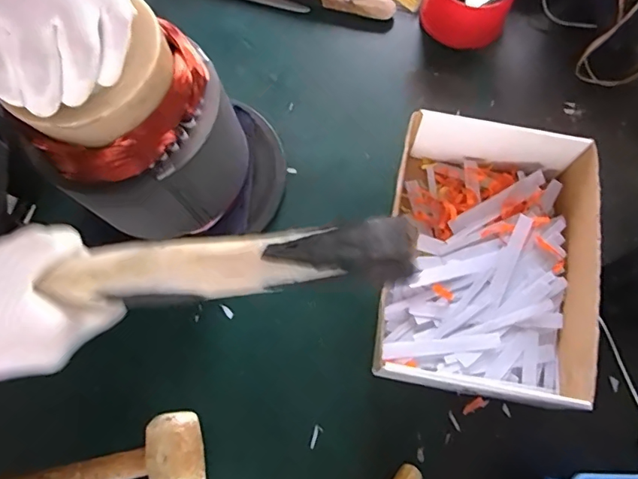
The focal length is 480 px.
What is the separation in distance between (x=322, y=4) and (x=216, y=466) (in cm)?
52.6

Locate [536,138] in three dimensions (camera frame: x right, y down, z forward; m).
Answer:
(0.210, -0.097, 0.449)

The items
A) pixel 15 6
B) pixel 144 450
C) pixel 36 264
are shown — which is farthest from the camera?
pixel 144 450

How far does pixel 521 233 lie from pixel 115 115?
362 mm

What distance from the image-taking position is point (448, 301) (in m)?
0.44

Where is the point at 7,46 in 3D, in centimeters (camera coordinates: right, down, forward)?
(-16.2, -10.0, 25.7)

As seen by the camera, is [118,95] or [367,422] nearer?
[118,95]

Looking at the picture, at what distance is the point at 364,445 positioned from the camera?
1.407ft

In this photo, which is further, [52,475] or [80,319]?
[52,475]

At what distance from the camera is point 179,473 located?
391 mm

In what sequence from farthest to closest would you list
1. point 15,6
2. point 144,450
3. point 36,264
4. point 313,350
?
point 313,350
point 144,450
point 36,264
point 15,6

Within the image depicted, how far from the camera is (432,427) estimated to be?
433mm

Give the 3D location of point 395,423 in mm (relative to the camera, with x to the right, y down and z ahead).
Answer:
(70, 166, 432)

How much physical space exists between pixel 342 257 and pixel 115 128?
7.21 inches

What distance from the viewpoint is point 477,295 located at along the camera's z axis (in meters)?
0.45

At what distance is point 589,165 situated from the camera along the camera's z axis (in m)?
0.43

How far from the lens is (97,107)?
307mm

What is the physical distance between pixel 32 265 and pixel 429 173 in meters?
0.37

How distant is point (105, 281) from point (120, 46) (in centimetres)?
13.8

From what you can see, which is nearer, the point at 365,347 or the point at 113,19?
the point at 113,19

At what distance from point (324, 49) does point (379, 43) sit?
0.229 ft

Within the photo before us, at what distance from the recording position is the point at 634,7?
48.4 centimetres

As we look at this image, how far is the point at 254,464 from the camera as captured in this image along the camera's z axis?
0.43m
